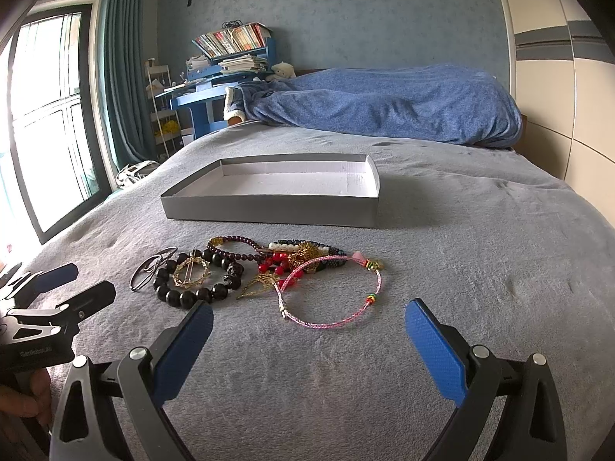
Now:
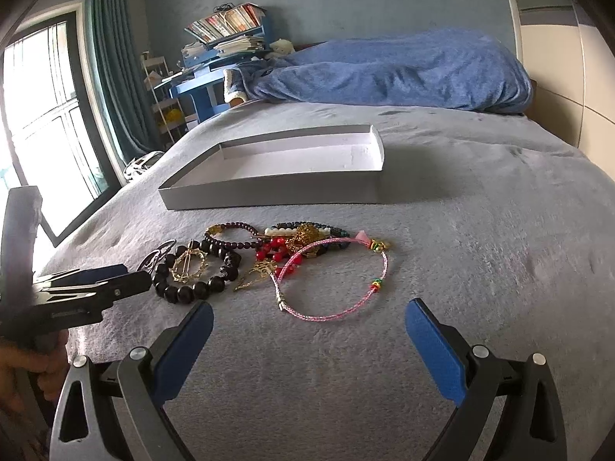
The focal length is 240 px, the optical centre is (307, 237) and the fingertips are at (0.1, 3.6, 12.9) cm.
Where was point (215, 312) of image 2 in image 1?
[216, 315]
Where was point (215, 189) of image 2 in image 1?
[217, 202]
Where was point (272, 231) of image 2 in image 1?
[276, 246]
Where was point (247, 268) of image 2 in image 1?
[249, 279]
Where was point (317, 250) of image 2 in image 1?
[316, 266]
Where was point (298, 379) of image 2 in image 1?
[302, 380]
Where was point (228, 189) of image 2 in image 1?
[230, 203]
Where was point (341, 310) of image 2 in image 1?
[340, 319]
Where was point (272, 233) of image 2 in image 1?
[276, 248]
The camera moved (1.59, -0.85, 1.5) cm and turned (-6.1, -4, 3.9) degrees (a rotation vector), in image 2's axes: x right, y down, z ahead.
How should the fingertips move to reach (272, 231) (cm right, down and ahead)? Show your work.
Match in image 1: (276, 246)
Lens distortion: small
Corrected for the turn = (276, 246) rotated by (6.1, 4, -3.9) degrees = (293, 222)
Disparity in x = 293 - 272 = 21 px
Pixels from centre = 293 - 307 = -14 px
Depth = (focal length * move right - pixels from centre * move ahead) / disparity = (240 * 1.59 - (-14) * 1.5) / 21 = (381.6 - (-21)) / 21 = 402.6 / 21 = 19.2 cm
Right of the camera = (x - centre x) * depth / focal length = (272 - 307) * 19.2 / 240 = -2.8 cm
Down from the camera = (y - centre y) * depth / focal length = (231 - 237) * 19.2 / 240 = -0.5 cm
Offset = (right, down, depth) - fingertips = (-2.8, -0.5, 19.2) - (0.1, 3.6, 12.9) = (-2.9, -4.1, 6.3) cm
Between the fingers? no
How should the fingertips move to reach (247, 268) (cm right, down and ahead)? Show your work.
Match in image 1: (249, 279)
Lens distortion: small
Corrected for the turn = (249, 279) rotated by (6.1, 4, -3.9) degrees = (269, 256)
Disparity in x = 269 - 247 = 22 px
Pixels from centre = 269 - 307 = -38 px
Depth = (focal length * move right - pixels from centre * move ahead) / disparity = (240 * 1.59 - (-38) * 1.5) / 22 = (381.6 - (-57)) / 22 = 438.6 / 22 = 19.9 cm
Right of the camera ≈ -5.1 cm
Down from the camera ≈ 2.7 cm
Offset = (right, down, depth) - fingertips = (-5.1, 2.7, 19.9) - (0.1, 3.6, 12.9) = (-5.2, -0.9, 7.0) cm
Between the fingers? no
